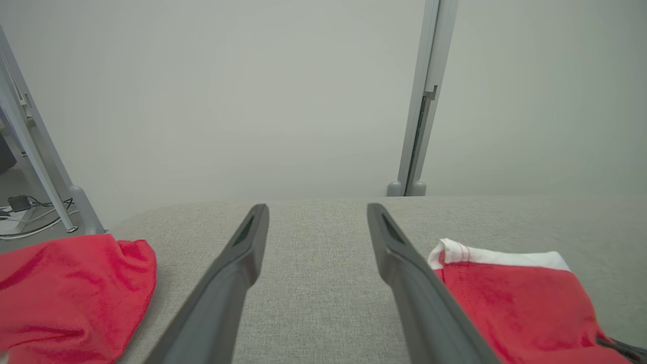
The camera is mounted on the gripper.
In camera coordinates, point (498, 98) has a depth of 62.2 cm.
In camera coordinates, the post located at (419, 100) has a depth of 63.1 cm.
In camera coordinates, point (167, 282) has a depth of 25.1 cm.
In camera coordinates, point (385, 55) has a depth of 57.4 cm.
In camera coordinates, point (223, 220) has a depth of 35.9 cm.
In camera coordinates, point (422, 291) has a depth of 6.6 cm.
